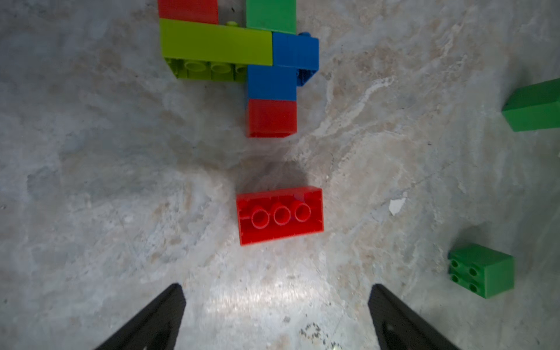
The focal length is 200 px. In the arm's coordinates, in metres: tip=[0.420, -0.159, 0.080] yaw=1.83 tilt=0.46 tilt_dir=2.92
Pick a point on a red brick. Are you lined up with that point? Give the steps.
Red brick: pixel (280, 216)
Where the gripper would land: (261, 247)
Offset right in the picture ~ 0.016 m
Offset up in the picture ~ 0.020 m
Picture right, in the arm's axes = (cos(yaw), sin(yaw)) = (cos(1.83), sin(1.83)) = (-0.256, 0.967)
Picture up, in the arm's axes = (-sin(yaw), cos(yaw)) = (-0.967, -0.256)
Move = offset right * picture right + offset up * picture up = 0.016 * (-0.256, 0.967) + 0.020 * (-0.967, -0.256) = (-0.023, 0.010) m
New position = tip + move = (0.420, -0.159) + (-0.023, 0.010) = (0.397, -0.149) m
Length of the move = sqrt((-0.023)**2 + 0.010**2) = 0.025 m
Lined up (within 0.02 m)? 0.025 >= 0.02, so no
